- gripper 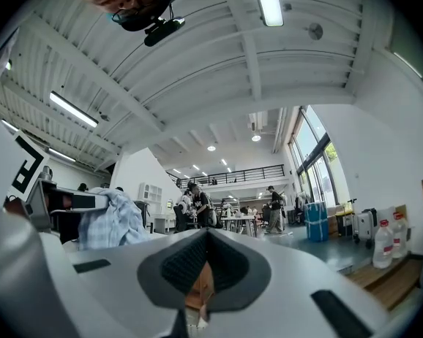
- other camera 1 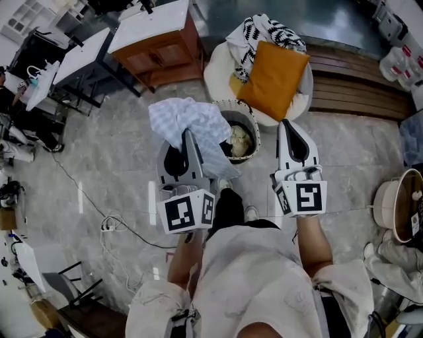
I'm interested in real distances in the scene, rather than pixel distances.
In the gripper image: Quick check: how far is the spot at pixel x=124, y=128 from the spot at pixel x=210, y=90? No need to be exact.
7 ft
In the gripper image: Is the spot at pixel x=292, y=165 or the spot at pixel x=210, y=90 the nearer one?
the spot at pixel x=210, y=90
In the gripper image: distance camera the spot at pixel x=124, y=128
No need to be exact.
7 ft
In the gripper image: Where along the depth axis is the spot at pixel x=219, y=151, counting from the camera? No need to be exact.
25 ft
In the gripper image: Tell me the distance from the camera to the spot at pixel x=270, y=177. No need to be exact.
21 ft
